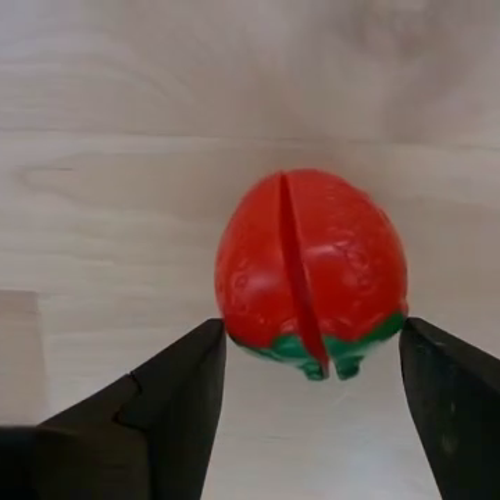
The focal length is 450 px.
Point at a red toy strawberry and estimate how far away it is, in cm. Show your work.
Location: (309, 263)
Edges: (225, 231), (403, 315)
Span in pixels = sqrt((403 - 225)^2 + (315 - 231)^2) = 197 px
Actual span ≈ 4.2 cm
Depth = focal length * actual span / span in pixels = 450 * 4.2 / 197 = 9.6 cm
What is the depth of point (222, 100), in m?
0.113
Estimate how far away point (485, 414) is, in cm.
6.5
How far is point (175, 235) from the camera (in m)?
0.124
